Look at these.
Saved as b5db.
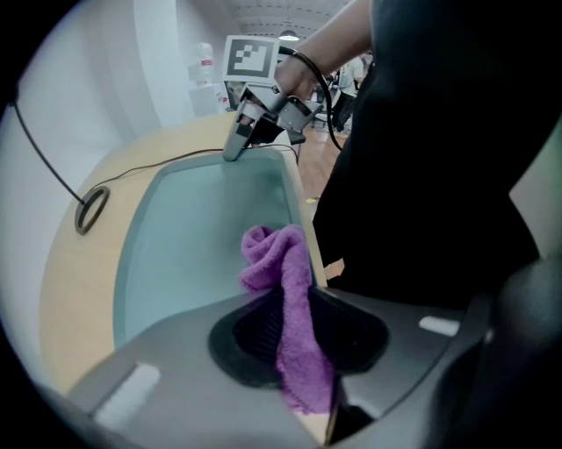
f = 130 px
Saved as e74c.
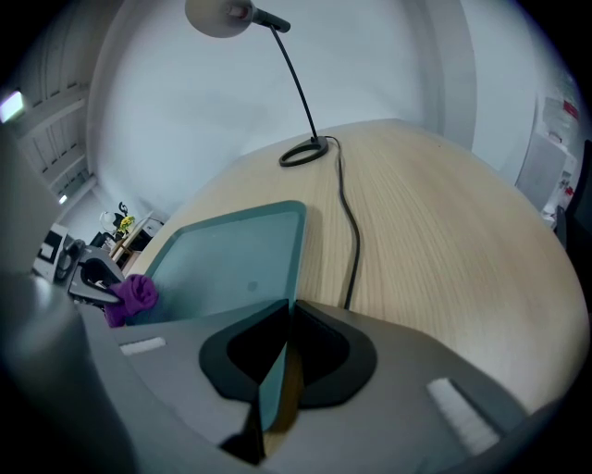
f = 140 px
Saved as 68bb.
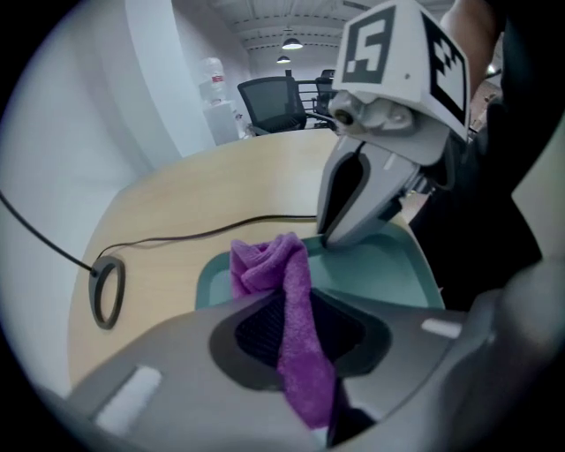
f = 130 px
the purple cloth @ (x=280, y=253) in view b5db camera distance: 4.5 inches
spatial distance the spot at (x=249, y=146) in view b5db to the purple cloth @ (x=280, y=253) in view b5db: 8.2 inches
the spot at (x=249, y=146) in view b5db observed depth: 8.7 inches
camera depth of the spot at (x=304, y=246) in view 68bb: 5.0 inches
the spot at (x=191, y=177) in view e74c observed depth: 40.2 inches
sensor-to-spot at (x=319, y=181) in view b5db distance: 51.9 inches
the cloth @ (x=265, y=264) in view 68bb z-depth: 4.5 inches
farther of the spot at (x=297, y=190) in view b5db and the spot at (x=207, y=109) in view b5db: the spot at (x=207, y=109) in view b5db
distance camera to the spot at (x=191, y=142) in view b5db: 10.4 inches
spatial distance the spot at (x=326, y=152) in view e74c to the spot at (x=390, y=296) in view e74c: 14.4 inches
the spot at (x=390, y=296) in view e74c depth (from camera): 3.4 inches
